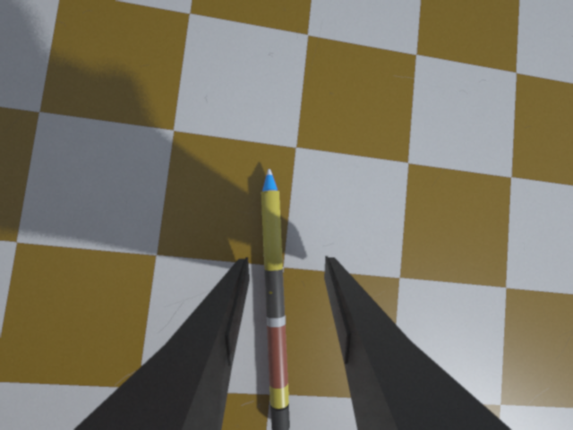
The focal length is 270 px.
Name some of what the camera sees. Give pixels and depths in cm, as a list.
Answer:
- pen (275, 305): 10.1 cm

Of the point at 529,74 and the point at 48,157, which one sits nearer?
the point at 48,157

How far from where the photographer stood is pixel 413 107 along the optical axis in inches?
4.71

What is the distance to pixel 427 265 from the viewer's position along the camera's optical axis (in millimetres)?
116

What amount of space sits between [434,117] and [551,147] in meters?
0.059

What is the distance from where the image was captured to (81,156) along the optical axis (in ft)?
0.340

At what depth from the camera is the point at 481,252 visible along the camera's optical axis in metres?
0.119

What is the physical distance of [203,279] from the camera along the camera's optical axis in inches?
4.16

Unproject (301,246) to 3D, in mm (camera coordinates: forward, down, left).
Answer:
(111, 13, -6)

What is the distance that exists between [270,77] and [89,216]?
0.090 m

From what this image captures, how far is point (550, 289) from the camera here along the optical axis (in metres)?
0.122

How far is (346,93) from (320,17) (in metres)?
0.035

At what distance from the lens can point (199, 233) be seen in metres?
0.107

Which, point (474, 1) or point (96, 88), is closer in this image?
point (96, 88)

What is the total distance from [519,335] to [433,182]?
0.077m

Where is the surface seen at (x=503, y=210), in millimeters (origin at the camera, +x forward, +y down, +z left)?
(121, -2, -97)

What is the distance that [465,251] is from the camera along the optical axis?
118 millimetres

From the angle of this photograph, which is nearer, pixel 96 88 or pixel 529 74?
pixel 96 88
